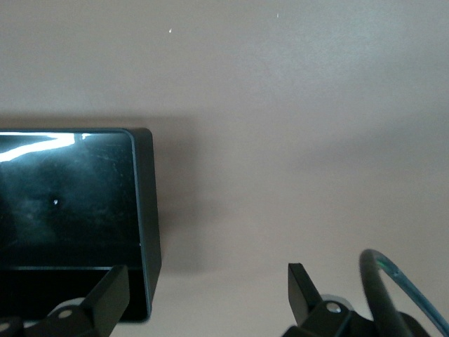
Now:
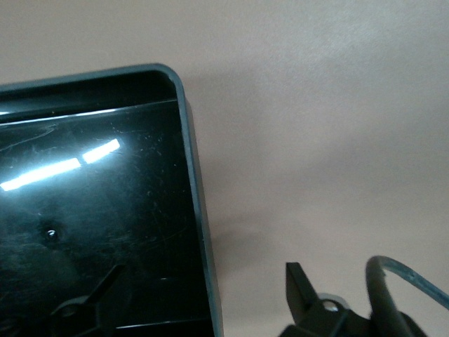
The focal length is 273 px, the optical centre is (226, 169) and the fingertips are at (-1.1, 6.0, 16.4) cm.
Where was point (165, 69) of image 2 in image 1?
[126, 131]
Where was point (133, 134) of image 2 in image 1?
[113, 147]
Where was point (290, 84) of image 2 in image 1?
[225, 125]
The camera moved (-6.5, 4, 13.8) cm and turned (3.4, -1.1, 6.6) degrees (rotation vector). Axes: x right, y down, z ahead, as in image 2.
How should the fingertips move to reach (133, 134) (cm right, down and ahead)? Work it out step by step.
Same point in image 1: (113, 147)
Lens distortion: small
With the camera's turn undone = (113, 147) rotated by (-3.4, 1.1, -6.6) degrees = (118, 176)
Disparity in y = 176 − 134 = 42 px
Pixels from centre = 176 − 169 = 7 px
Depth = (focal length × move down − pixels from centre × move ahead) / disparity = (273 × 4 − 7 × 13.8) / 42 = (1092 − 96.6) / 42 = 995.4 / 42 = 23.7 cm
Right of the camera = (x − centre x) × depth / focal length = (133 − 226) × 23.7 / 273 = -8.1 cm
Down from the camera = (y − centre y) × depth / focal length = (134 − 169) × 23.7 / 273 = -3.0 cm
From the fingertips = (right, down, depth) − fingertips = (-8.1, -3.0, 23.7) − (-1.1, 6.0, 16.4) = (-7.0, -9.0, 7.3) cm
If I closed now, would that point be between the fingertips? no
